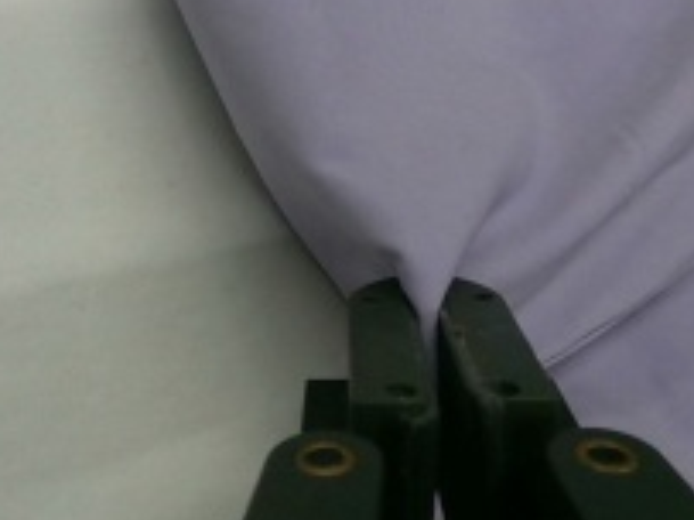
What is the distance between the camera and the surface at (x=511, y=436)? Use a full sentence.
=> The distance between the lens and the surface at (x=511, y=436) is 76 millimetres.
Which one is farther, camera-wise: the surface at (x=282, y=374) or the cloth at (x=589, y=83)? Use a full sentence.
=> Checking the surface at (x=282, y=374) against the cloth at (x=589, y=83), the farther from the camera turns out to be the cloth at (x=589, y=83).
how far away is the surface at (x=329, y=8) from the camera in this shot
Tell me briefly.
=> The scene depth at the surface at (x=329, y=8) is 133 millimetres.
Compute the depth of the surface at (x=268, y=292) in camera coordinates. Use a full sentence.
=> By my estimate, the surface at (x=268, y=292) is 131 millimetres from the camera.
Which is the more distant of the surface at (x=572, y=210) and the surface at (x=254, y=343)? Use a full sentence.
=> Out of the surface at (x=572, y=210) and the surface at (x=254, y=343), the one further from the camera is the surface at (x=572, y=210).
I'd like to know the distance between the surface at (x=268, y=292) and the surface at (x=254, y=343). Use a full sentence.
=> The 3D distance between the surface at (x=268, y=292) and the surface at (x=254, y=343) comes to 10 millimetres.
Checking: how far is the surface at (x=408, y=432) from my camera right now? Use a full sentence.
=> The estimated depth of the surface at (x=408, y=432) from the camera is 76 millimetres.
